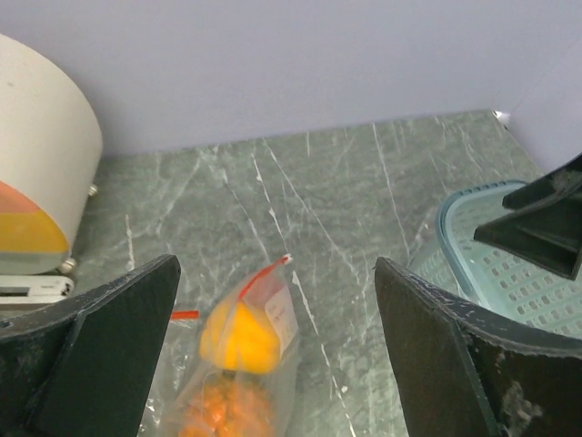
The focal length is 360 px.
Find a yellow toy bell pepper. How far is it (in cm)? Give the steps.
Position in the image: (239, 341)
Opposite edges: (206, 321), (279, 358)
Apparent size = √((279 − 206)² + (358 − 321)²) = 82 px
Actual size ≈ 8.5 cm
Distance from the camera = focal length × actual size ÷ apparent size = 360 × 8.5 ÷ 82 = 37.3 cm
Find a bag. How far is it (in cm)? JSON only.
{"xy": [239, 391], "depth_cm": 36.1}
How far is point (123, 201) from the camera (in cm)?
55.2
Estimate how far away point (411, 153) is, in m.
0.719
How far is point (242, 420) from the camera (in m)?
0.345
